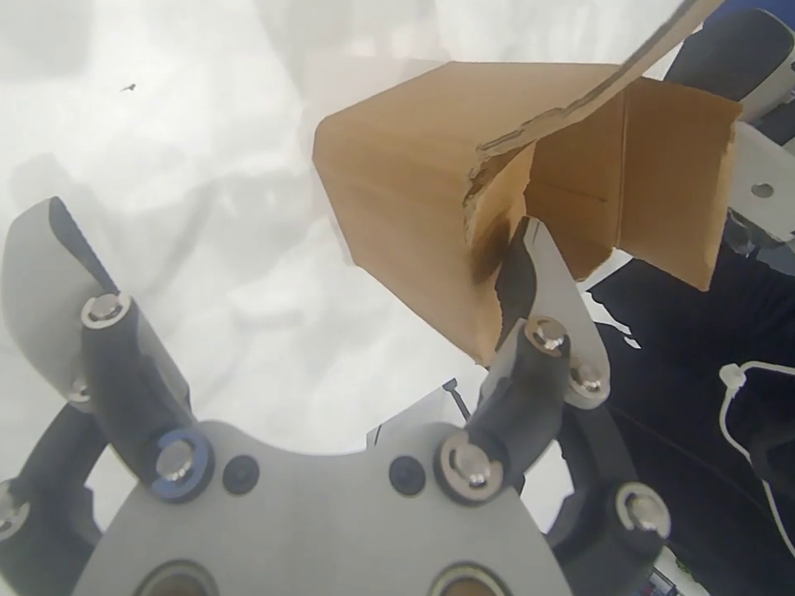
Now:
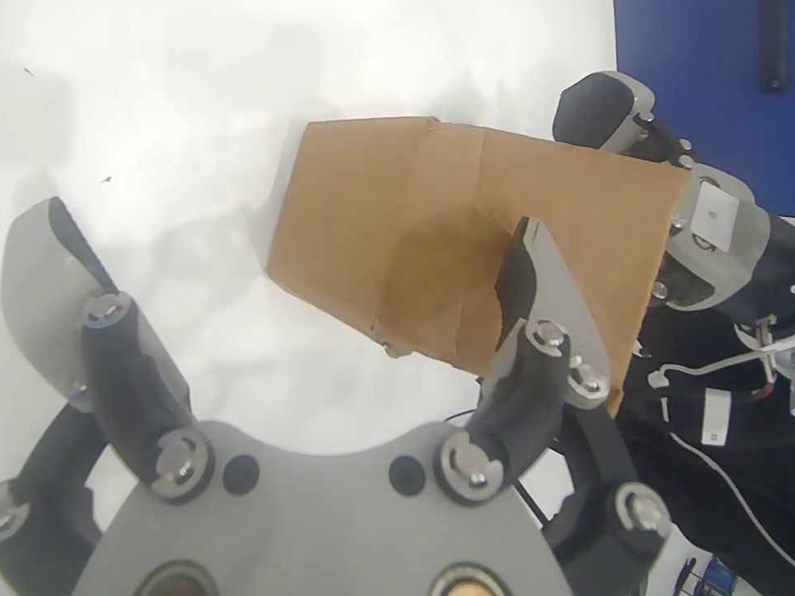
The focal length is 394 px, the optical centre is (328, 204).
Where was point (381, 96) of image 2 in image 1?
[460, 24]
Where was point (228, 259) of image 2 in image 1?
[264, 199]
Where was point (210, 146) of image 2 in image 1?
[259, 59]
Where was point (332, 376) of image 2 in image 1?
[356, 334]
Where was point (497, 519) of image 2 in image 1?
on the gripper
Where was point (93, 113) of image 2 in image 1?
out of view
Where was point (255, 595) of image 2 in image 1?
on the gripper
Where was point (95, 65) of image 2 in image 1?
out of view
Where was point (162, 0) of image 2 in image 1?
out of view
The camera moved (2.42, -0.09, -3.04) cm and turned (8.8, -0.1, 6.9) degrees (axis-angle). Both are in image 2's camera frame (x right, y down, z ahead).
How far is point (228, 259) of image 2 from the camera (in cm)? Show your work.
Match in image 1: (264, 199)
Lens distortion: small
Corrected for the turn = (264, 199) rotated by (-8.8, 0.1, -6.9) degrees = (268, 268)
Parallax in x = 268 - 228 = 40 px
Pixels from centre = 268 - 328 = -60 px
Depth = (focal length * move right - pixels from centre * move ahead) / parallax = (394 * 2.42 - (-60) * (-3.04)) / 40 = (953.48 - 182.4) / 40 = 771.08 / 40 = 19.3 cm
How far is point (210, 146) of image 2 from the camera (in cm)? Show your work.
Match in image 1: (259, 59)
Lens distortion: small
Corrected for the turn = (259, 59) rotated by (-8.8, 0.1, -6.9) degrees = (250, 133)
Parallax in x = 250 - 210 = 40 px
Pixels from centre = 250 - 328 = -78 px
Depth = (focal length * move right - pixels from centre * move ahead) / parallax = (394 * 2.42 - (-78) * (-3.04)) / 40 = (953.48 - 237.12) / 40 = 716.36 / 40 = 17.9 cm
